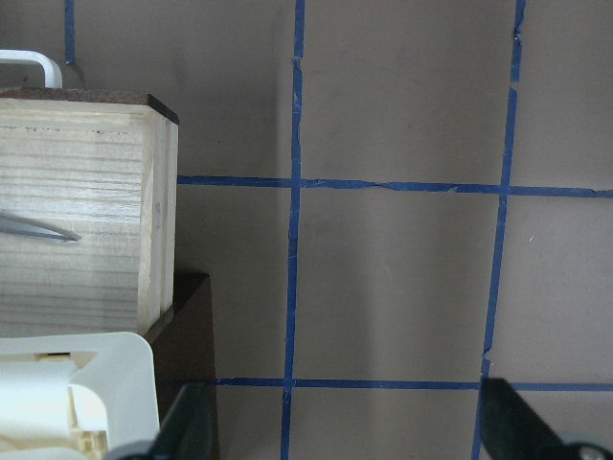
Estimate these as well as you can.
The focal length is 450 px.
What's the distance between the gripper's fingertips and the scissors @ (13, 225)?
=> 352 mm
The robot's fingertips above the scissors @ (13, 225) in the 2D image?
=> no
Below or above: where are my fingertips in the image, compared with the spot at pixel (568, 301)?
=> below
